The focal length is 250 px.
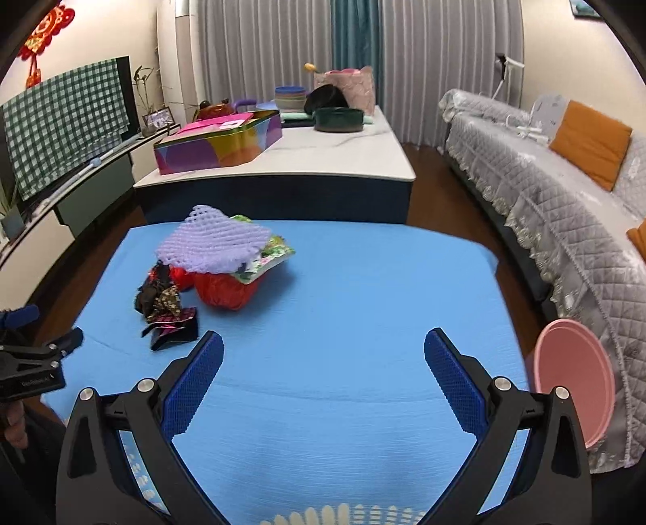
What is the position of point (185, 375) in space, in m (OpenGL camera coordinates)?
(-0.049, -0.039, -0.072)

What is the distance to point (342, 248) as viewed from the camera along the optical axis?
0.379 meters

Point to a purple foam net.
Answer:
[214, 244]

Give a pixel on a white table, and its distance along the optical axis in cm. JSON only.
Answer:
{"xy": [343, 158], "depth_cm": 42.3}

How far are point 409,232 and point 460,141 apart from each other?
1.225 meters

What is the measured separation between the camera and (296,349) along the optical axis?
10.30 inches

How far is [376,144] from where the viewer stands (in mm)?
499

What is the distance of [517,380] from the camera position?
0.204 m

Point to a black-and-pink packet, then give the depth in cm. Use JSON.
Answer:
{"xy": [174, 329], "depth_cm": 24.8}

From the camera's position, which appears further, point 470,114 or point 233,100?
point 233,100

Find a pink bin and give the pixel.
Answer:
(573, 388)

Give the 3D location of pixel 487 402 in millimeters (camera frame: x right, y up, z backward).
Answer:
(52, -43, -56)

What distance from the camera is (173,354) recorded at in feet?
0.825

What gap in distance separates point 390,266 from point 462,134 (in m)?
1.303

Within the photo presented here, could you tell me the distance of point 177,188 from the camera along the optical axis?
42.2 centimetres

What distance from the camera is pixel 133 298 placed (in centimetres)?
31.5

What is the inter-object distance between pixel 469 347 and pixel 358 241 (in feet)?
0.745

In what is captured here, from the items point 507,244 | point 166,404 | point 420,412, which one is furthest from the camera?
point 507,244

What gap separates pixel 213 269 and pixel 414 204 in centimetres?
108.4

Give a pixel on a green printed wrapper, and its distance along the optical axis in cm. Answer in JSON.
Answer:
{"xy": [269, 257], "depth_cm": 28.0}

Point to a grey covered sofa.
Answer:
(565,210)

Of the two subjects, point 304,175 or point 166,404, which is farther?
point 304,175

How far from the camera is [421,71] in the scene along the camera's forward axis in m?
1.446
